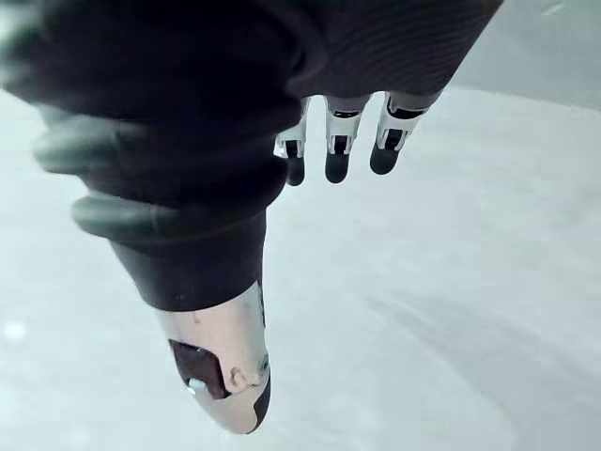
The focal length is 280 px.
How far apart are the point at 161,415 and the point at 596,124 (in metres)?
0.93

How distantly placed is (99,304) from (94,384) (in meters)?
0.06

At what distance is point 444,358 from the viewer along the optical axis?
198 mm

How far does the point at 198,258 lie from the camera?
5.7cm

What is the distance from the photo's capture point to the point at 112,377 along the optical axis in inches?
6.59

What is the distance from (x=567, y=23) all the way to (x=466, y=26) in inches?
28.06

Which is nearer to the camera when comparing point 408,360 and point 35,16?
point 35,16

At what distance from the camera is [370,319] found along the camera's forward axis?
0.702 feet

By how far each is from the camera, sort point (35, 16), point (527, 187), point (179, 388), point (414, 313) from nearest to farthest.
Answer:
1. point (35, 16)
2. point (179, 388)
3. point (414, 313)
4. point (527, 187)

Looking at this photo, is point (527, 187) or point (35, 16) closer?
point (35, 16)

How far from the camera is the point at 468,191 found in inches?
14.06

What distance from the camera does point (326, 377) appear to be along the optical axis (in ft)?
0.59

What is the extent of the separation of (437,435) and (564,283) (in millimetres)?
208

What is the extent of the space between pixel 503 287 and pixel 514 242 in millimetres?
73

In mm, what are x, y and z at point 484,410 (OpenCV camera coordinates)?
(118, 108, 175)

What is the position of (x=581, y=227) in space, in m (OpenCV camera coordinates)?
(0.337, -0.010, 0.328)

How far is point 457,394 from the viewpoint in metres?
0.18

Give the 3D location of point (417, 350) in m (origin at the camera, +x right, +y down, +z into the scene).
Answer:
(0.087, 0.081, 0.200)

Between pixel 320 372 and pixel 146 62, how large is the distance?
186 millimetres

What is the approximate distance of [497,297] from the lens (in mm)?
242

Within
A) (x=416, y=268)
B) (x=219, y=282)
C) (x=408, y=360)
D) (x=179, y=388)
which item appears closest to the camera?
(x=219, y=282)

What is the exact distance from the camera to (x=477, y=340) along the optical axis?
0.691ft

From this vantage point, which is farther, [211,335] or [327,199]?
[327,199]
